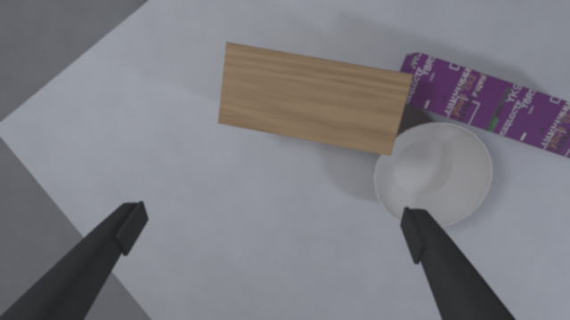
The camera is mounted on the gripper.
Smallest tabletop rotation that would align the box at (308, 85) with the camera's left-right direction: 10 degrees
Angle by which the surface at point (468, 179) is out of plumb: 46 degrees
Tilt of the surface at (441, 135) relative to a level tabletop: 40 degrees
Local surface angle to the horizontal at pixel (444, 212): 54 degrees
